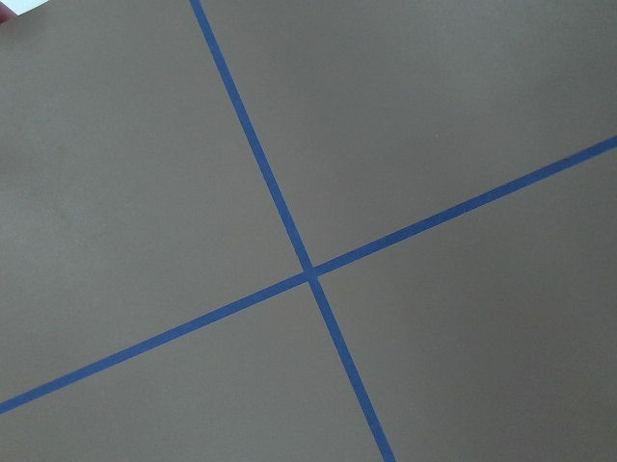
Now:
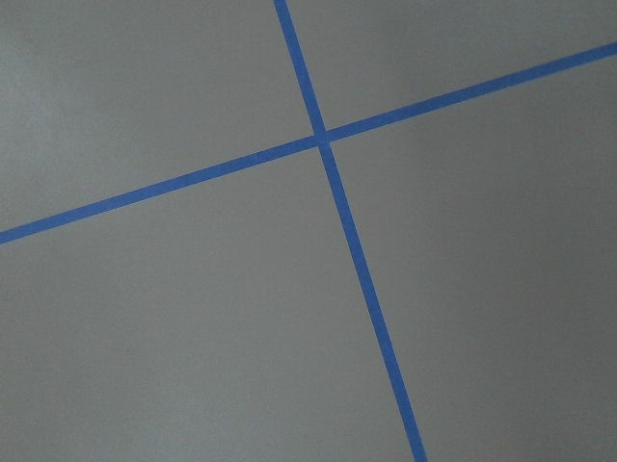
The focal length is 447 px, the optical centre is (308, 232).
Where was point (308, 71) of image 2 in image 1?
[292, 218]
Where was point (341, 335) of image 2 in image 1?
[347, 450]
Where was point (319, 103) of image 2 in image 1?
[305, 244]
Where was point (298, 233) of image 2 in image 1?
[299, 359]
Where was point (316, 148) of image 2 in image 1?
[307, 283]
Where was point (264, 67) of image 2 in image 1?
[255, 219]
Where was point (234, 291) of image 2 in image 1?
[248, 417]
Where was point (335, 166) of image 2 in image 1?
[324, 296]
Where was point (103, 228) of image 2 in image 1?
[131, 371]
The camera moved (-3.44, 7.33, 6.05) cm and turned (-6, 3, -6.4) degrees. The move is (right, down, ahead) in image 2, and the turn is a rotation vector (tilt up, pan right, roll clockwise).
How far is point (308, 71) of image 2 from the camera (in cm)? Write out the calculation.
Match in image 1: (292, 218)
Lens distortion: small
With the camera's turn undone = (292, 218) rotated by (6, -3, 6.4) degrees = (273, 168)
Disparity in y = 168 - 71 = 97 px
Pixels from centre = 168 - 232 = -64 px
Depth = (focal length · move down - pixels from centre · move ahead) / disparity = (447 · 7.33 - (-64) · 6.05) / 97 = (3276.51 - (-387.2)) / 97 = 3663.71 / 97 = 37.8 cm
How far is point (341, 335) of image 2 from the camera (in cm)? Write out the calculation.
Match in image 1: (347, 450)
Lens distortion: small
With the camera's turn undone = (347, 450) rotated by (6, -3, 6.4) degrees = (301, 396)
Disparity in y = 396 - 335 = 61 px
Pixels from centre = 396 - 232 = 164 px
Depth = (focal length · move down - pixels from centre · move ahead) / disparity = (447 · 7.33 - 164 · 6.05) / 61 = (3276.51 - 992.2) / 61 = 2284.31 / 61 = 37.4 cm
